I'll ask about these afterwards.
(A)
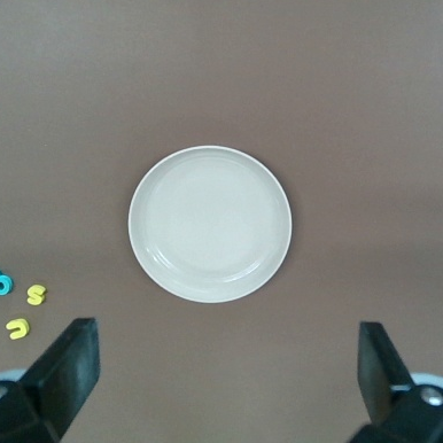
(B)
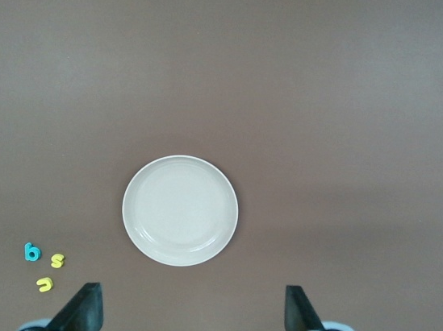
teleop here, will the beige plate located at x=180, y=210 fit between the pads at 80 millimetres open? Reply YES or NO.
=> NO
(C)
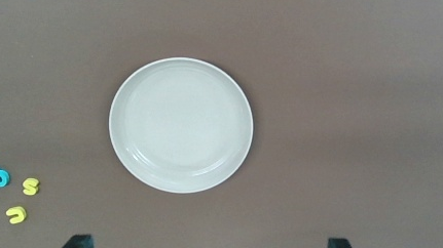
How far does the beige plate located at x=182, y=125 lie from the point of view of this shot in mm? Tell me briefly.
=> About 570 millimetres.
